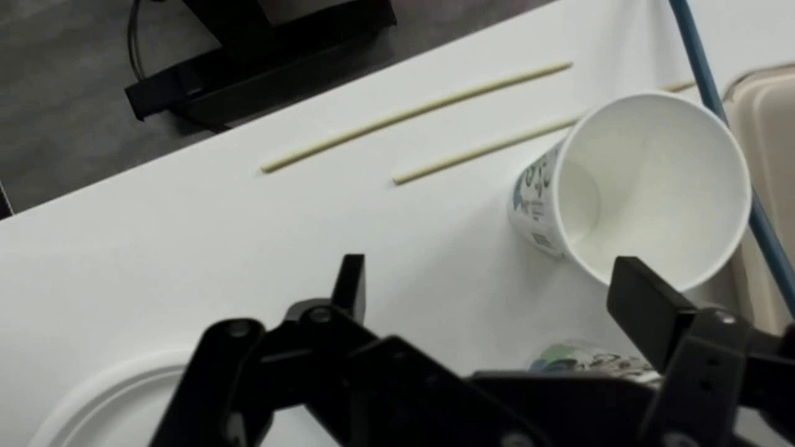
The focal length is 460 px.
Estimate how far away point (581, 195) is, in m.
0.307
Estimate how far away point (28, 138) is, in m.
1.132
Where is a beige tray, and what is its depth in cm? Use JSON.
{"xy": [760, 97], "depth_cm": 26.2}
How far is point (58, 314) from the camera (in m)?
0.292
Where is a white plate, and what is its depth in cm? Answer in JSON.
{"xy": [106, 415], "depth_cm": 28.7}
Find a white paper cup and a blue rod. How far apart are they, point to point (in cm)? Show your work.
White paper cup: at (636, 190), depth ≈ 27.2 cm
Blue rod: at (758, 227), depth ≈ 23.8 cm
Gap across the image ≈ 5.1 cm
Depth gap = 27.2 - 23.8 = 3.4 cm
Total distance = √(gap across the image² + depth gap²) = √(5.1² + 3.4²) = 6.1 cm
